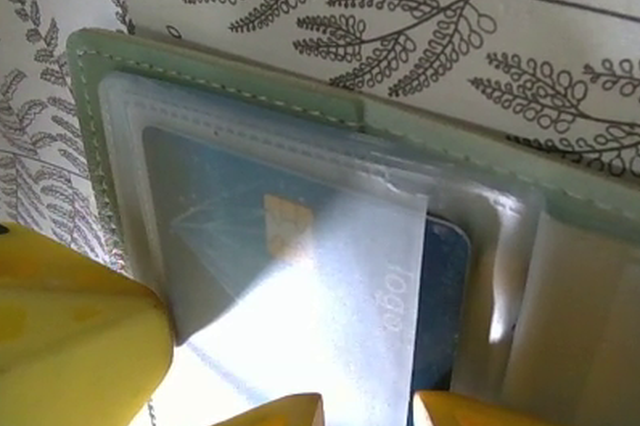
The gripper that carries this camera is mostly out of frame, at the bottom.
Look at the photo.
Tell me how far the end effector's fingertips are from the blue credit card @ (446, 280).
Approx. 0.029 m
